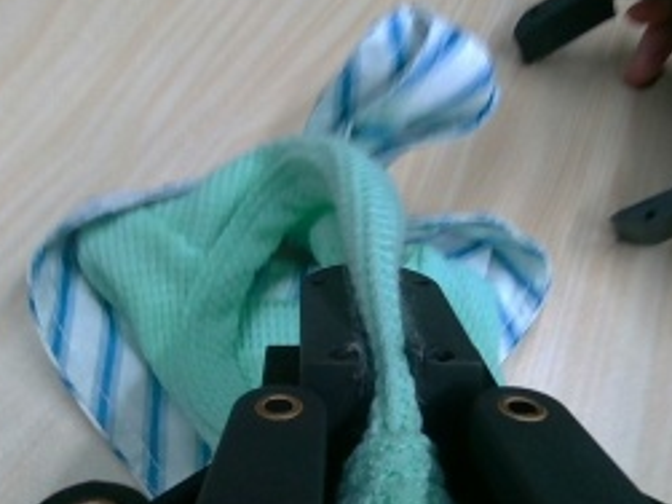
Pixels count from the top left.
The depth of the point at (14, 502) is 13 cm.
From where the picture was taken, the point at (95, 416) is about 15 cm away.
Weighing the point at (44, 135) against the point at (119, 36) for camera distance, the nearer is the point at (44, 135).
The camera is separated from the point at (560, 266) by 21 cm.
Relative to the camera, the point at (25, 315) sits at a depth of 16 cm.
